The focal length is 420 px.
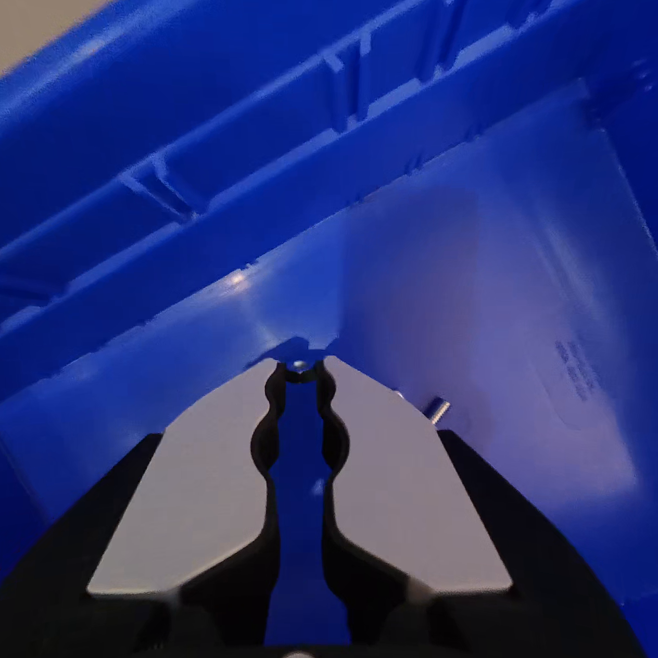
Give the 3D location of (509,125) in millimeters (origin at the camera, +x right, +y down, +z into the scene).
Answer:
(62, -68, 162)

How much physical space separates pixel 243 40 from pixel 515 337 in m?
0.129

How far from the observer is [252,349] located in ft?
0.538

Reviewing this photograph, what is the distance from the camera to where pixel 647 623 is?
146 millimetres

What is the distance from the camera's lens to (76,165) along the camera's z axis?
0.080 meters

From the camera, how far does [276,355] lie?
6.44 inches

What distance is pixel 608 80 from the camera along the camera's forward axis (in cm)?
15.1

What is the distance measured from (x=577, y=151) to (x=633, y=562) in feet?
0.506

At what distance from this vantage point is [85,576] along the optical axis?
0.192ft

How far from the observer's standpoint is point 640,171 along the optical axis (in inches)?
6.06

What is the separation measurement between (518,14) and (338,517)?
0.118 m

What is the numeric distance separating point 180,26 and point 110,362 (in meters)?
0.132

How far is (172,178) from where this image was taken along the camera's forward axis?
0.310ft

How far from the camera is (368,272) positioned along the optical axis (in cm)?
16.3

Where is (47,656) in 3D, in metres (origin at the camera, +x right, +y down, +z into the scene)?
(-0.038, 0.044, 0.048)

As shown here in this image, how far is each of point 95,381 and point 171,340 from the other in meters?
0.037

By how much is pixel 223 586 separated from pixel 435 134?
140 millimetres

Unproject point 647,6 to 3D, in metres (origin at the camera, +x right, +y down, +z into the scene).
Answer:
(0.084, -0.084, 0.131)
